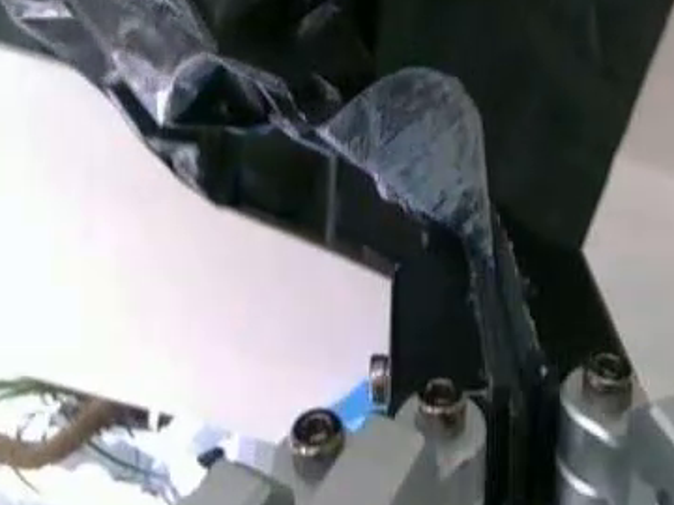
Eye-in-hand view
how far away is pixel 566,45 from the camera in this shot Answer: 32.0 centimetres.
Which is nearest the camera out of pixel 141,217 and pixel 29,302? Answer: Pixel 141,217.
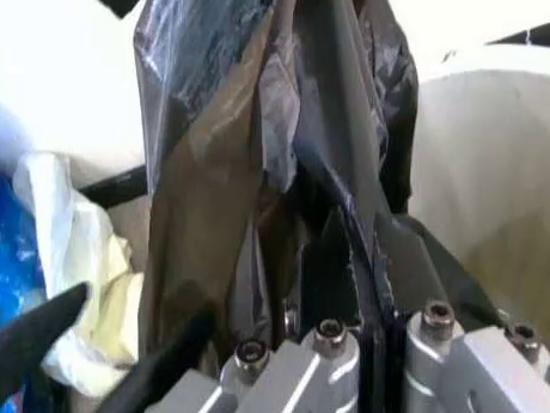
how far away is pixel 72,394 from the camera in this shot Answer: 60.1 centimetres.
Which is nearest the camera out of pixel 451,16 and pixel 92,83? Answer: Pixel 451,16.
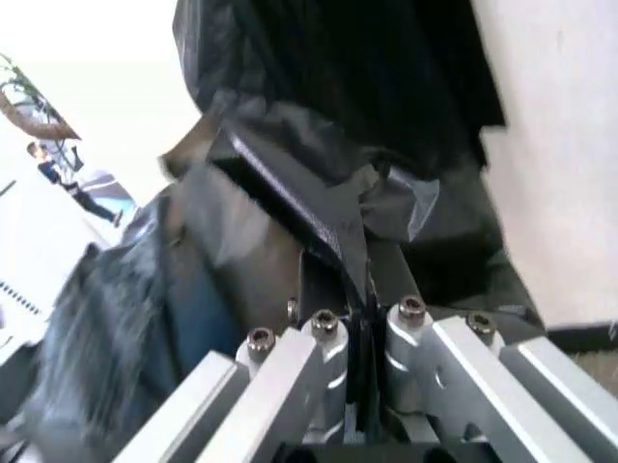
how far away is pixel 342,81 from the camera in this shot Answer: 35.7 centimetres.
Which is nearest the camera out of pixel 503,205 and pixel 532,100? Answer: Pixel 532,100.
